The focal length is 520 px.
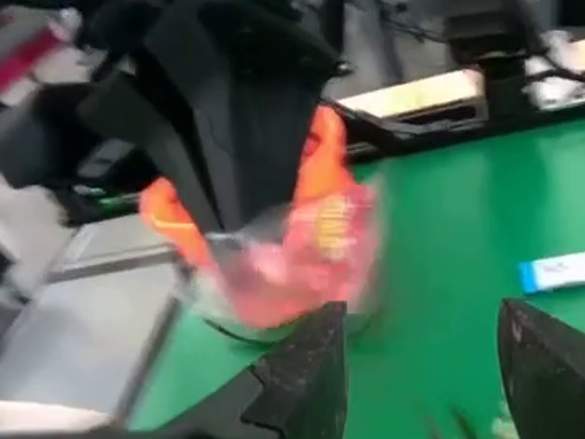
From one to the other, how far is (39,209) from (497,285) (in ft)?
10.902

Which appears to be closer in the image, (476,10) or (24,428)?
(476,10)

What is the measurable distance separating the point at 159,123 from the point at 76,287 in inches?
100.43

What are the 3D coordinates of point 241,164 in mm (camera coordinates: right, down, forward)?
(-15, -16, 163)

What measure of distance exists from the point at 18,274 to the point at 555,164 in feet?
9.237

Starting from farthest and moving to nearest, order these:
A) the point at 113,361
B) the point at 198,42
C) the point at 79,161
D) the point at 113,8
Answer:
the point at 113,361 > the point at 79,161 > the point at 113,8 > the point at 198,42

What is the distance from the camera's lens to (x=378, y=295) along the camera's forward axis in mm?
455

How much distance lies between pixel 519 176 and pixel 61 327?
2.236 metres

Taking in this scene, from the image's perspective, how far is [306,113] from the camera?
186mm

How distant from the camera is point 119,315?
2.215m

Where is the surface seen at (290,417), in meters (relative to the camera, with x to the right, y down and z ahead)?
(0.000, 0.024, 0.063)

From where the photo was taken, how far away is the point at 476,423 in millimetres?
329

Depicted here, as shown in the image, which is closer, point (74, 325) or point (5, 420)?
point (5, 420)

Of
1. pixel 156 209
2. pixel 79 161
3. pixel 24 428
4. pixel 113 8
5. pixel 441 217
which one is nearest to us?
pixel 113 8

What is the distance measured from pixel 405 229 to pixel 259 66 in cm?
36.2

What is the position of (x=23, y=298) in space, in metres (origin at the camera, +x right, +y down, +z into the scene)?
(-1.235, 0.371, 2.621)

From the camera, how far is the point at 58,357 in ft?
7.118

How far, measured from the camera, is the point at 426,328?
1.331 ft

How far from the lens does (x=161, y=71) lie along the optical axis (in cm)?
18.5

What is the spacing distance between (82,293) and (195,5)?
2507 millimetres

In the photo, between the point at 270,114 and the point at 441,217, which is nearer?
the point at 270,114

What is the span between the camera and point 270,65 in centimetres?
17.4

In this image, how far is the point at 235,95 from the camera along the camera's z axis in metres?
0.166
